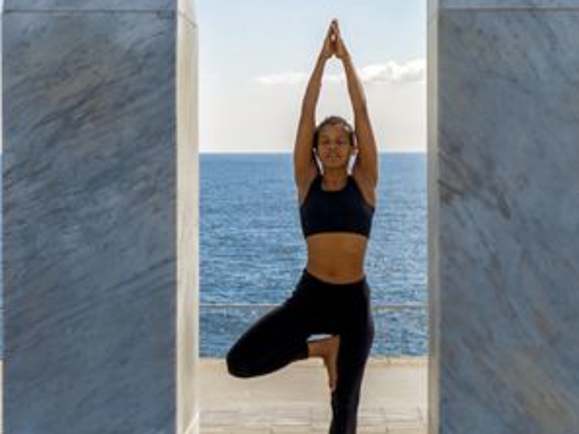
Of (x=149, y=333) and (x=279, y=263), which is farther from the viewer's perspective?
(x=279, y=263)

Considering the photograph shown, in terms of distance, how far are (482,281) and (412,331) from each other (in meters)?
44.4

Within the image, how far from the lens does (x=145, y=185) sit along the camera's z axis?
4396 millimetres

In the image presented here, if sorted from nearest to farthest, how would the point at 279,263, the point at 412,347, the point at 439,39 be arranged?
the point at 439,39, the point at 412,347, the point at 279,263

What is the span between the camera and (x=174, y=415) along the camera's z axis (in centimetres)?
443

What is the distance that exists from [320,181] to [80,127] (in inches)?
57.0

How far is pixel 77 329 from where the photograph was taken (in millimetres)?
4464

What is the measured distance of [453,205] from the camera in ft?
13.9

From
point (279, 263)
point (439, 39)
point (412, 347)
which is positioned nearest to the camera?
point (439, 39)

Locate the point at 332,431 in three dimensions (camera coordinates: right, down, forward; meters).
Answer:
(0.24, 1.16, 5.59)

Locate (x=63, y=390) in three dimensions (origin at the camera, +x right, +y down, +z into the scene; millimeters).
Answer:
(-958, 736, 4487)

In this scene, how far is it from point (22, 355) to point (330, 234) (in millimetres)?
1640

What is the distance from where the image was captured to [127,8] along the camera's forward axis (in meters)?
4.35

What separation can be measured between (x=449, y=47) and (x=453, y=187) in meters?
0.59

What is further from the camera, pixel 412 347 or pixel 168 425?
pixel 412 347

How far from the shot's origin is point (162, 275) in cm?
442

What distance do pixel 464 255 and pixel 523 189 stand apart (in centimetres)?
37

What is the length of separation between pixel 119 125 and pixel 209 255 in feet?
208

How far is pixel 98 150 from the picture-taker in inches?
173

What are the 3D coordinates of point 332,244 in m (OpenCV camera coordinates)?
(0.22, 0.14, 5.30)

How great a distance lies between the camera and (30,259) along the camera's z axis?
4441 mm

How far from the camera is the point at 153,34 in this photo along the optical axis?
434cm
